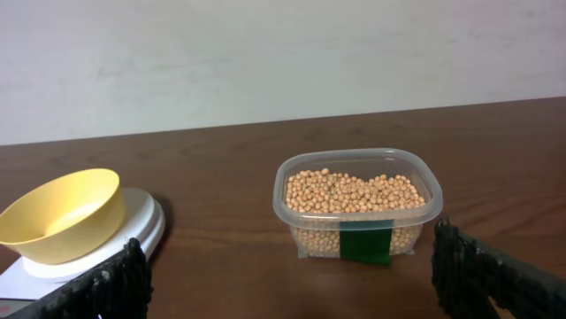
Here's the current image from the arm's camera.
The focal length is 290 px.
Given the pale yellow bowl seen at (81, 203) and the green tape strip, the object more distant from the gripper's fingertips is the pale yellow bowl.
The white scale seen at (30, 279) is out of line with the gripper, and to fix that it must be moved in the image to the right.
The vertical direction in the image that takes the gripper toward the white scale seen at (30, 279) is down.
